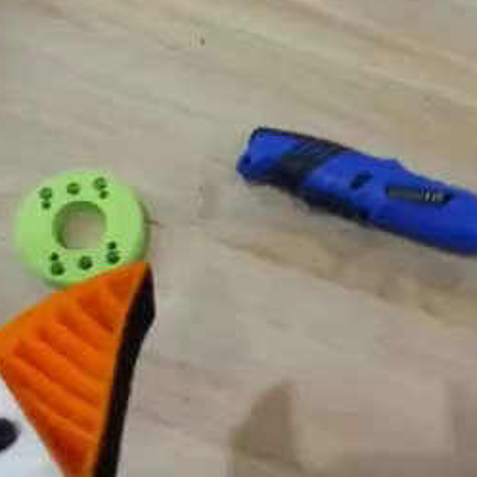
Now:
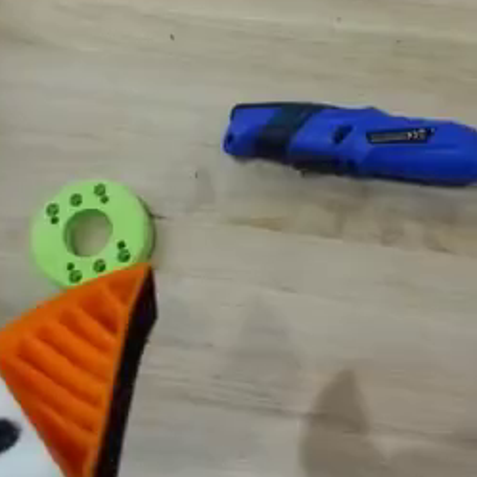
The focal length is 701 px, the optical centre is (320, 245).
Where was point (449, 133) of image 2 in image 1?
[465, 202]
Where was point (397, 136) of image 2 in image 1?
[414, 195]
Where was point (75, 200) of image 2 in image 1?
[72, 188]
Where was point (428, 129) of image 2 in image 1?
[446, 194]
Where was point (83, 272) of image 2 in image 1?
[66, 266]
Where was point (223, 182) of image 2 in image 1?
[227, 202]
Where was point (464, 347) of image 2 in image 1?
[439, 418]
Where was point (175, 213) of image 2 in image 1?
[173, 223]
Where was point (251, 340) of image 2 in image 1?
[227, 369]
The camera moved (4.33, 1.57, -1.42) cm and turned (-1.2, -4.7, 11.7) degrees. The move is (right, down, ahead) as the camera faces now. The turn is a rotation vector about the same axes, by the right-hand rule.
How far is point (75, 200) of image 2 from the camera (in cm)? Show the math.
In image 1: (72, 188)
Lens distortion: small
Corrected for the turn = (72, 188) rotated by (1.2, 4.7, -11.7) degrees = (127, 219)
Parallax in x = 127 − 75 = 52 px
Pixels from centre = 127 − 320 = -193 px
Depth = (focal length × move right − pixels from centre × move ahead) ÷ parallax = (701 × 4.33 − (-193) × (-1.42)) ÷ 52 = (3035.33 − 274.06) ÷ 52 = 2761.27 ÷ 52 = 53.1 cm
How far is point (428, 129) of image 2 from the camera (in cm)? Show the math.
In image 1: (446, 194)
Lens distortion: small
Corrected for the turn = (446, 194) rotated by (1.2, 4.7, -11.7) degrees = (491, 147)
Parallax in x = 491 − 428 = 63 px
Pixels from centre = 491 − 320 = 171 px
Depth = (focal length × move right − pixels from centre × move ahead) ÷ parallax = (701 × 4.33 − 171 × (-1.42)) ÷ 63 = (3035.33 − (-242.82)) ÷ 63 = 3278.15 ÷ 63 = 52.0 cm
